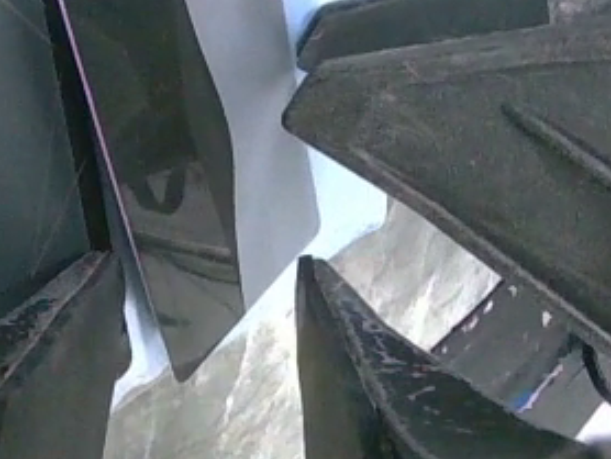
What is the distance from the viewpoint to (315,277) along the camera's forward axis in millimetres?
143

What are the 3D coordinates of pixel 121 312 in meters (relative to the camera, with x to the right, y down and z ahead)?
(-0.032, 0.015, 0.150)

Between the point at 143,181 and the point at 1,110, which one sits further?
the point at 143,181

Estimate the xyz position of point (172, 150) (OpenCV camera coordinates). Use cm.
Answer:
(-2.4, -1.4, 15.1)

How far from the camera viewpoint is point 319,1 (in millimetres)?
178

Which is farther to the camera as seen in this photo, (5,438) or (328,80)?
(328,80)

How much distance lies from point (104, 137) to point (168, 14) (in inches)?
0.93

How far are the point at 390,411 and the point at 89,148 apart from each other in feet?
0.242

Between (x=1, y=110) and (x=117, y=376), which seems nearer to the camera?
(x=1, y=110)

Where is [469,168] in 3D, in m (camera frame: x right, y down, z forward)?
(0.027, -0.010, 0.145)

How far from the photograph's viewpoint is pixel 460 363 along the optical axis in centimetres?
29.7

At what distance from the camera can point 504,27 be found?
0.561ft

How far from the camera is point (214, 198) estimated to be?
163 millimetres

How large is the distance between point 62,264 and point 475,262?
0.575 feet

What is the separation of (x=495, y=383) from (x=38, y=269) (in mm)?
226

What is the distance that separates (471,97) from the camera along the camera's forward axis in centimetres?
13.9

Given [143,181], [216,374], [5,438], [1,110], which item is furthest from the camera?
[216,374]

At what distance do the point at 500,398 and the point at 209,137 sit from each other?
21.3 cm

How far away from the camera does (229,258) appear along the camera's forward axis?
170 millimetres

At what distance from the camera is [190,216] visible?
0.522ft

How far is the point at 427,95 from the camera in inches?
5.48

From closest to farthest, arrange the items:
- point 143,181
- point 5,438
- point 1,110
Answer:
point 5,438 < point 1,110 < point 143,181

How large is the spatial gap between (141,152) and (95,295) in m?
0.029
